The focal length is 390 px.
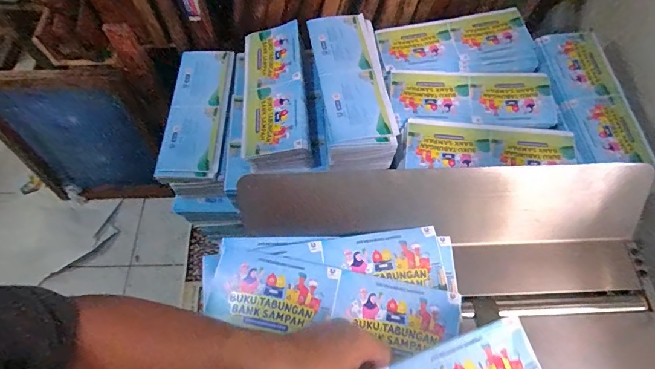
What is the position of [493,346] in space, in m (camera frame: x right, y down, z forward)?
(0.179, 0.174, 0.407)

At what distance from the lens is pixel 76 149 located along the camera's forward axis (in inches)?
59.07

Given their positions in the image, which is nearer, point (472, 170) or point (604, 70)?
point (472, 170)

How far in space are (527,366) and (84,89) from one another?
134.0 centimetres

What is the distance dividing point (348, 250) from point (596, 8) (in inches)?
34.14

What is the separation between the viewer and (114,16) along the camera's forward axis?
106.8 centimetres

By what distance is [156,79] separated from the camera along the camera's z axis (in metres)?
1.248

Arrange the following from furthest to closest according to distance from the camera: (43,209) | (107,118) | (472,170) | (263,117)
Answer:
(43,209)
(107,118)
(263,117)
(472,170)

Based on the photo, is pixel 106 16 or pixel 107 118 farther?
pixel 107 118

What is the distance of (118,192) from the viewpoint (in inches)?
61.87

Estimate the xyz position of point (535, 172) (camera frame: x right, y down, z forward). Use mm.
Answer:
(270, -15, 501)

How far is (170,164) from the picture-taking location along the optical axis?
787 millimetres

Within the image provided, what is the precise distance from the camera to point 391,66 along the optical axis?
802 mm

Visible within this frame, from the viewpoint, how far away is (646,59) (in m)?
0.786

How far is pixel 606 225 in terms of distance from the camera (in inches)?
21.06

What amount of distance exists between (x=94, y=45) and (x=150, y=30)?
0.176 metres

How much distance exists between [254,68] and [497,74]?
488 millimetres

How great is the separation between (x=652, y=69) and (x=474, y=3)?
0.442 metres

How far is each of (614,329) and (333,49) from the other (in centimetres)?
63.6

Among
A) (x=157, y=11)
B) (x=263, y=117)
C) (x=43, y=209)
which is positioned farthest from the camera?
(x=43, y=209)

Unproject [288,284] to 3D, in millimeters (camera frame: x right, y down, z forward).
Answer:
(-48, 125, 489)

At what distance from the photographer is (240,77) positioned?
86.9 centimetres
